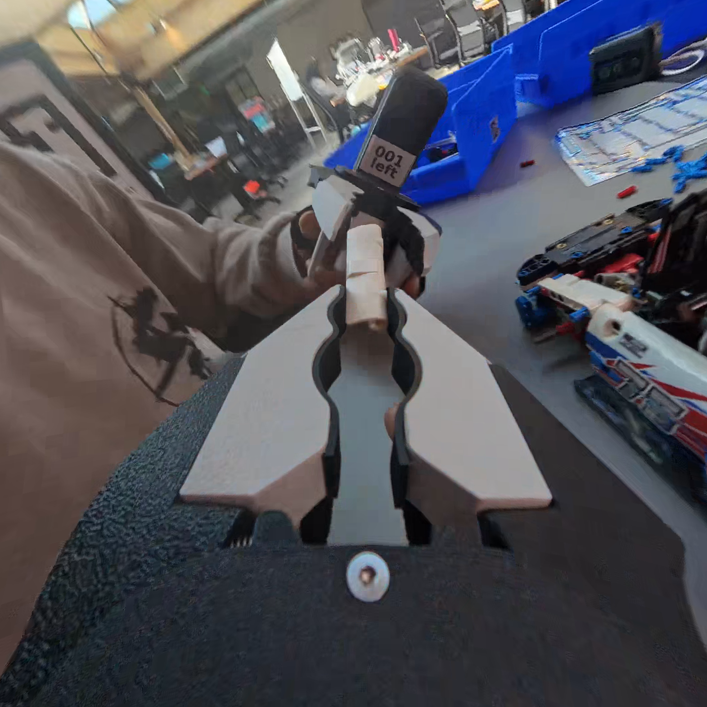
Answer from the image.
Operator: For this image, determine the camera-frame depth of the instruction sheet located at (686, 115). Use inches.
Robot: Approximately 13 inches.
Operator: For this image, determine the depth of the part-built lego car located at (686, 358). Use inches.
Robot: Approximately 5 inches.
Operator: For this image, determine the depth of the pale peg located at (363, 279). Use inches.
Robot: Approximately 5 inches.
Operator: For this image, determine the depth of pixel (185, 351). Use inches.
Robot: Approximately 13 inches.
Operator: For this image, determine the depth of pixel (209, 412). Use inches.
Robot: Approximately 3 inches.
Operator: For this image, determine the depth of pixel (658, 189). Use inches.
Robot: Approximately 11 inches.
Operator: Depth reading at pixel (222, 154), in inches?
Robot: Approximately 157 inches.
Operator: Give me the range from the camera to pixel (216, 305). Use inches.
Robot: Approximately 16 inches.
